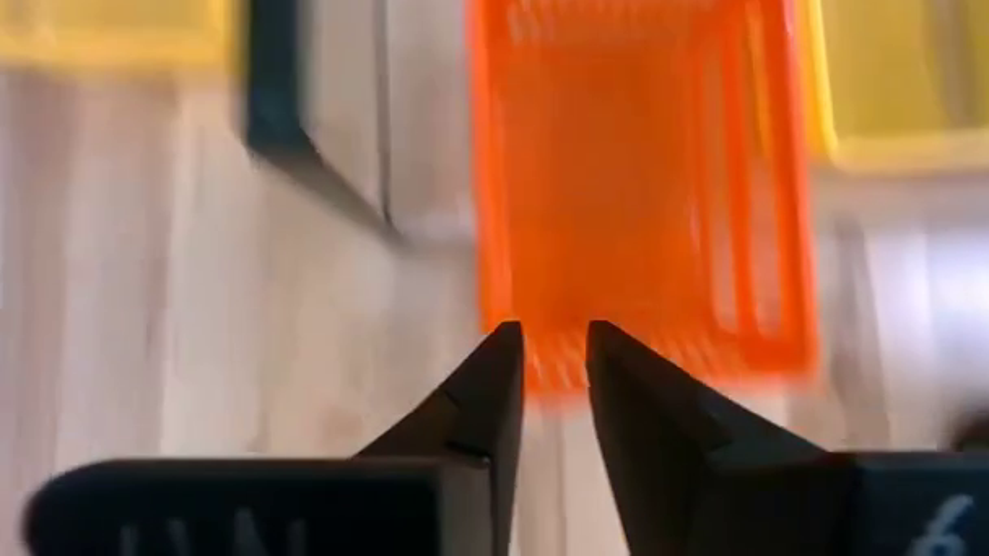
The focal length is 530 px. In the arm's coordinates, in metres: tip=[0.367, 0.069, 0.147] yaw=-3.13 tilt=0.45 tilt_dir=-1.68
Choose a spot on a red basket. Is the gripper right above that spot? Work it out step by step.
Red basket: at (633, 150)
Going straight down, the gripper lands at: (520, 327)
Gap right in the picture ≈ 0.047 m
Gap up in the picture ≈ 0.077 m
Picture right, in the arm's axes = (cos(yaw), sin(yaw)) = (cos(-3.13), sin(-3.13)) = (-1.000, -0.012)
Picture up, in the arm's axes = (-sin(yaw), cos(yaw)) = (0.012, -1.000)
Move = gap right × picture right + gap up × picture up = 0.047 × (-1.000, -0.012) + 0.077 × (0.012, -1.000) = (-0.046, -0.078) m
New position = tip + move = (0.367, 0.069) + (-0.046, -0.078) = (0.321, -0.009) m
Length of the move = √((-0.046)² + (-0.078)²) = 0.091 m
Lined up (within 0.02 m)? 0.091 ≥ 0.02, so no
